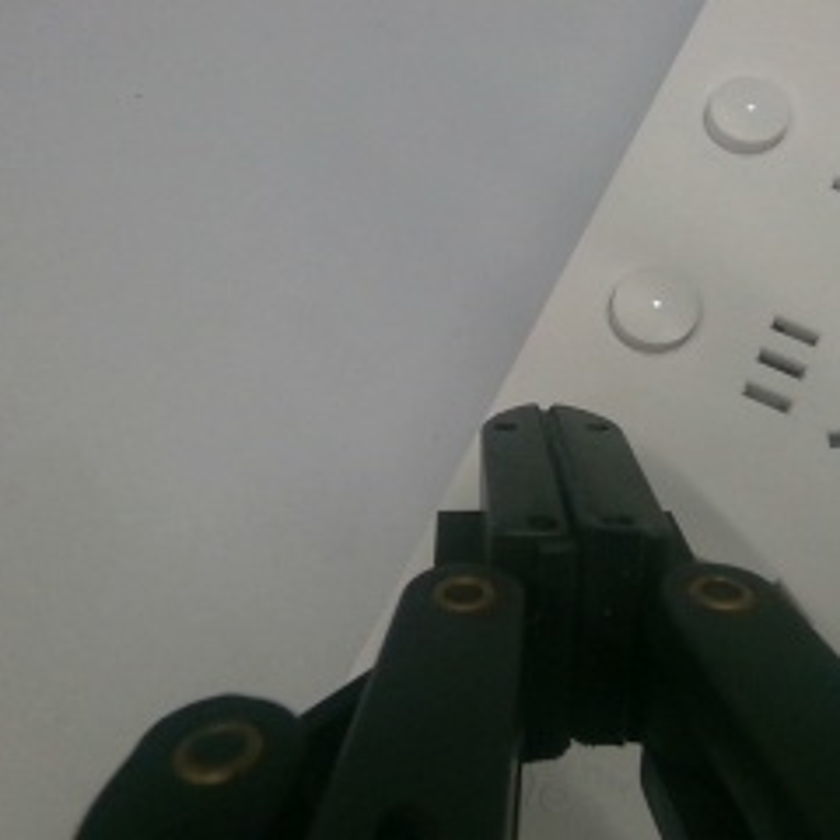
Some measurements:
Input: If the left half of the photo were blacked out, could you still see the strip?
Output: yes
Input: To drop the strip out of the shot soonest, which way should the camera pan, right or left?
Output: left
